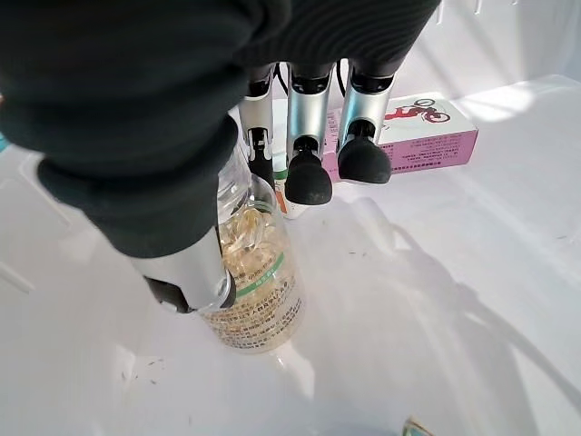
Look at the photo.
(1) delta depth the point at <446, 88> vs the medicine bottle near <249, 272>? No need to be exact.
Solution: 0.13 m.
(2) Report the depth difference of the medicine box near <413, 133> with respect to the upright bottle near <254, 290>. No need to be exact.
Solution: 0.08 m.
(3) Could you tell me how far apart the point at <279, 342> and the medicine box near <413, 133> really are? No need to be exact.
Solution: 0.16 m.
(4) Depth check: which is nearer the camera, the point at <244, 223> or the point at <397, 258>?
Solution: The point at <244, 223>.
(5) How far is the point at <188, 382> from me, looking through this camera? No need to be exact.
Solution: 0.14 m.
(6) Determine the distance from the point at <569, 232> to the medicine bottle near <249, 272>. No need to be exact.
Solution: 0.17 m.
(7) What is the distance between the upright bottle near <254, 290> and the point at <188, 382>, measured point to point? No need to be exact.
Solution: 0.07 m.
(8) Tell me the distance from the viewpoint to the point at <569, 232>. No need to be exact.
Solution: 0.15 m.
